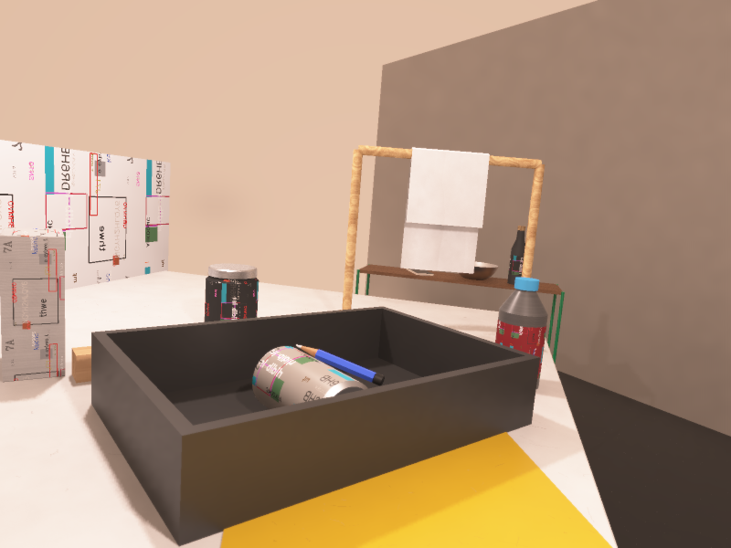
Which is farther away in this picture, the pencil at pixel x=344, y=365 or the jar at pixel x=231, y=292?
the jar
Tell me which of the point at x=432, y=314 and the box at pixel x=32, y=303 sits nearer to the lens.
the box at pixel x=32, y=303
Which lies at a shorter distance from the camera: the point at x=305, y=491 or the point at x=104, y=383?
the point at x=305, y=491
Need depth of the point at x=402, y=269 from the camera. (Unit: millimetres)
2270 mm
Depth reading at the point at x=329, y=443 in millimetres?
401 mm
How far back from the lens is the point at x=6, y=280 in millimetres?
561 mm
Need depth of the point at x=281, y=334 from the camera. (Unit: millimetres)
652 mm
